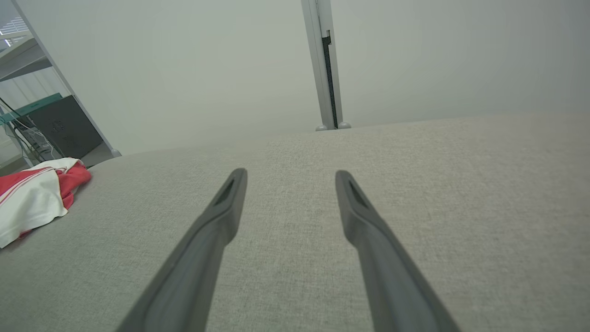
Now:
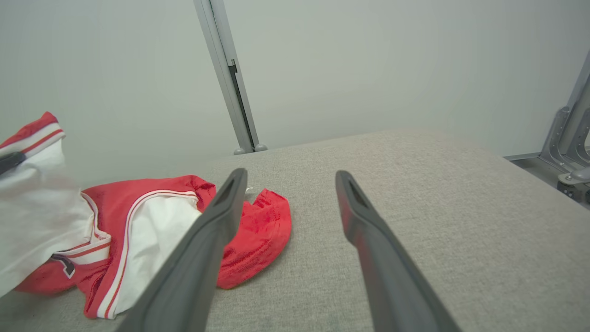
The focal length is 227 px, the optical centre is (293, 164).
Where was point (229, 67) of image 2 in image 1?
[323, 39]
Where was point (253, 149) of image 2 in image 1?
[336, 127]
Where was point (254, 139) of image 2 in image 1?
[338, 117]
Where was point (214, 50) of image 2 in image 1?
[310, 20]
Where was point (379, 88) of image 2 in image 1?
[496, 64]
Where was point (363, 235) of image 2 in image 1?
on the gripper
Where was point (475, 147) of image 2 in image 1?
out of view
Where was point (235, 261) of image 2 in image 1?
hidden
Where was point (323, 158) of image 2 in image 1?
[443, 139]
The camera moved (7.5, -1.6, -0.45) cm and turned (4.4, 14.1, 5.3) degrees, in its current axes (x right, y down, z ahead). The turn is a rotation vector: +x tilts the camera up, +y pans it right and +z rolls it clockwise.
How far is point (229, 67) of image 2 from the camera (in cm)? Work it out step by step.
Same point in image 1: (323, 39)
Lens distortion: small
With the camera's turn undone = (323, 39) rotated by (-4.4, -14.1, -5.3) degrees = (256, 61)
Disparity in x = 256 - 229 = 27 px
Pixels from centre = 256 - 293 = -37 px
Depth = (focal length * move right - pixels from centre * move ahead) / disparity = (227 * 7.5 - (-37) * (-0.45)) / 27 = (1702.5 - 16.65) / 27 = 1685.85 / 27 = 62.4 cm
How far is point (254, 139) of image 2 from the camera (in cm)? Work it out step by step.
Same point in image 1: (338, 117)
Lens distortion: small
With the camera's turn undone = (338, 117) rotated by (-4.4, -14.1, -5.3) degrees = (278, 134)
Disparity in x = 278 - 254 = 24 px
Pixels from centre = 278 - 293 = -15 px
Depth = (focal length * move right - pixels from centre * move ahead) / disparity = (227 * 7.5 - (-15) * (-0.45)) / 24 = (1702.5 - 6.75) / 24 = 1695.75 / 24 = 70.7 cm
